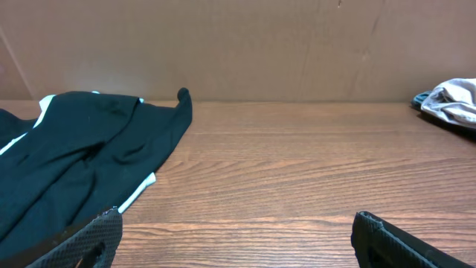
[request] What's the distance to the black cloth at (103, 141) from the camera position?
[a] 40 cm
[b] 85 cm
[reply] a
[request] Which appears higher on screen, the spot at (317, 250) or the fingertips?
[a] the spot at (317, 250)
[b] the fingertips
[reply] b
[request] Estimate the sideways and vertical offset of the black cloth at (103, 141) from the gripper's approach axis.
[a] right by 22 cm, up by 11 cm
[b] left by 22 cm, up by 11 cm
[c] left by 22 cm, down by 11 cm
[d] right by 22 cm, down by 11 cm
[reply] c
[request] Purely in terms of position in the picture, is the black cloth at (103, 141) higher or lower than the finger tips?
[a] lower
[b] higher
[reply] b
